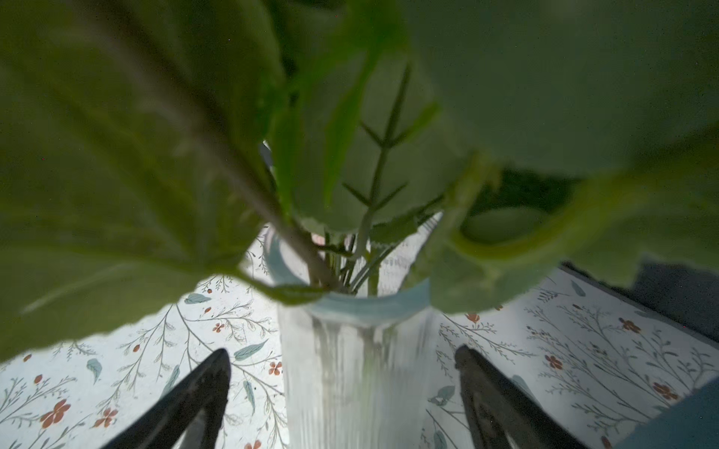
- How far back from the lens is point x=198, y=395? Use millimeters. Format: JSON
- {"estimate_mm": 75}
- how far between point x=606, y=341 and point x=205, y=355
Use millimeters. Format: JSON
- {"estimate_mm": 434}
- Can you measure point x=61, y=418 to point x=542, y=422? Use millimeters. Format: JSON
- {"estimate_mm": 347}
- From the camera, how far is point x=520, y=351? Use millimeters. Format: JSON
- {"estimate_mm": 268}
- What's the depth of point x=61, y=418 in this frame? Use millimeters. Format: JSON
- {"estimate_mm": 214}
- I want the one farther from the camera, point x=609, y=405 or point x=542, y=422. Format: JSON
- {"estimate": "point x=609, y=405"}
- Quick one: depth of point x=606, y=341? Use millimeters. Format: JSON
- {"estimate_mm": 279}
